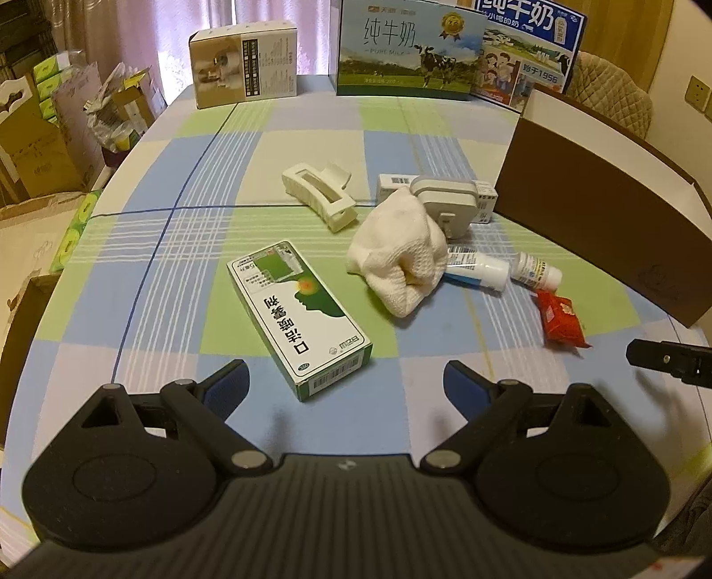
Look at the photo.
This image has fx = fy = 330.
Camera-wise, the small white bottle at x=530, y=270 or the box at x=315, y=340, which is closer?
box
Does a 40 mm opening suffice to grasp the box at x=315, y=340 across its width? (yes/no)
no
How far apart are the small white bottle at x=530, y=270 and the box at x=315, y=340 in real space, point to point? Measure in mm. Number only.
203
